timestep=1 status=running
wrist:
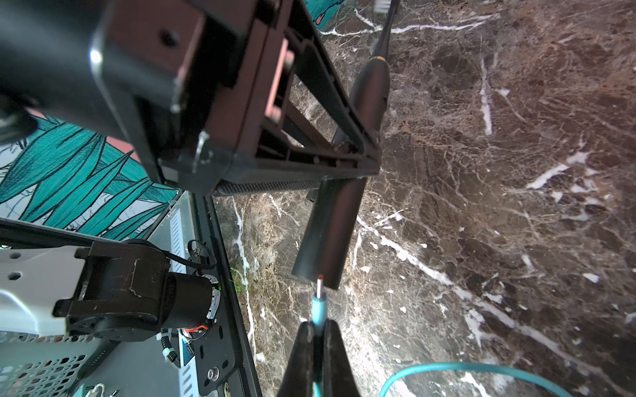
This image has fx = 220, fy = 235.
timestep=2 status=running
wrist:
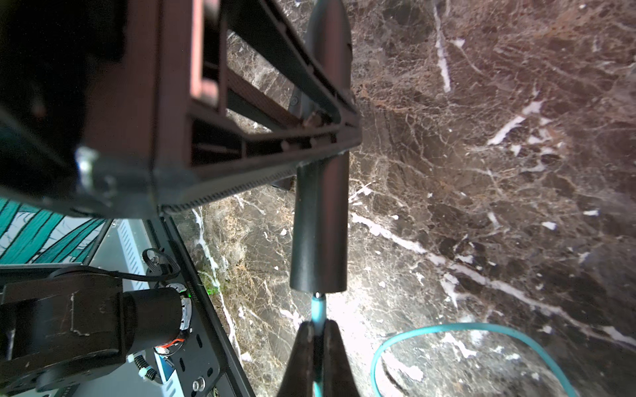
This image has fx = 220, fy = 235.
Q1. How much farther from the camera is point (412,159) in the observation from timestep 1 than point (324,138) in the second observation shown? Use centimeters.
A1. 14.3 centimeters.

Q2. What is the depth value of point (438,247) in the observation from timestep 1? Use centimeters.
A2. Around 18.8 centimeters.

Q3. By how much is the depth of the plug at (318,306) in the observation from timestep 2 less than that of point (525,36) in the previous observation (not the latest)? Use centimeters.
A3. 11.9 centimeters.

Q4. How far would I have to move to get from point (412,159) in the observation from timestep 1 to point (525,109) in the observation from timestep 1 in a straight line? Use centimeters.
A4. Around 9.3 centimeters.

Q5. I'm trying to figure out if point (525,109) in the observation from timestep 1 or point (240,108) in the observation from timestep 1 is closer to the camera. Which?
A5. Point (240,108) in the observation from timestep 1.

